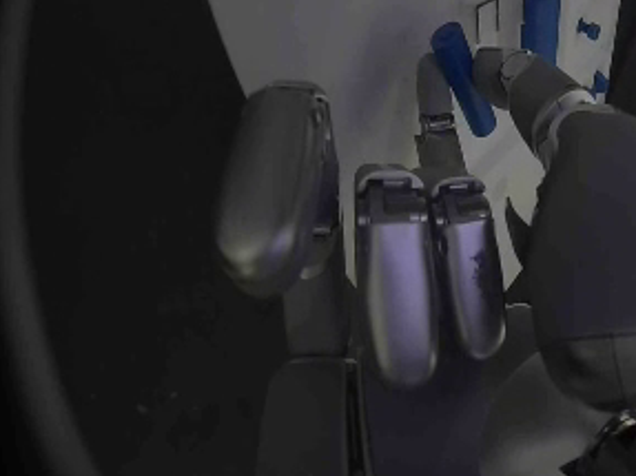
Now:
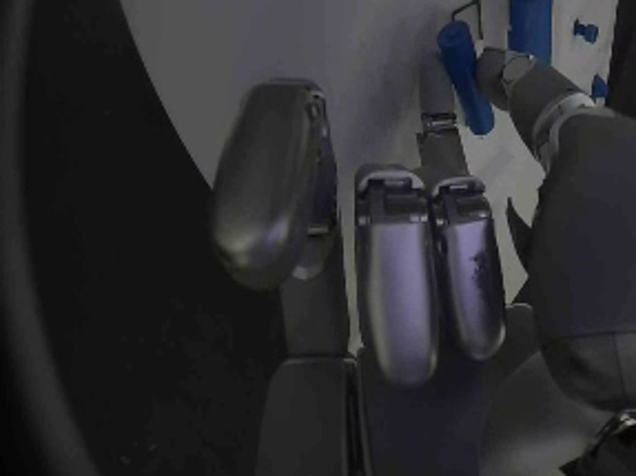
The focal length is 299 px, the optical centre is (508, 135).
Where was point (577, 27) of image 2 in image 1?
[581, 25]
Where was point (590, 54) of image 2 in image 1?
[592, 51]
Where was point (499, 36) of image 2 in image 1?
[513, 31]
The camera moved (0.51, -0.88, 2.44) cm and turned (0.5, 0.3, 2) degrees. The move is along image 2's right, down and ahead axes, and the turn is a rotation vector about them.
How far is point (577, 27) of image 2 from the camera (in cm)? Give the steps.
Same point in image 1: (581, 25)
Lens distortion: too large to triangulate
Depth ≈ 25.0 cm
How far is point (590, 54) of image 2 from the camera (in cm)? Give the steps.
Same point in image 1: (592, 51)
Lens distortion: too large to triangulate
Depth ≈ 30.7 cm
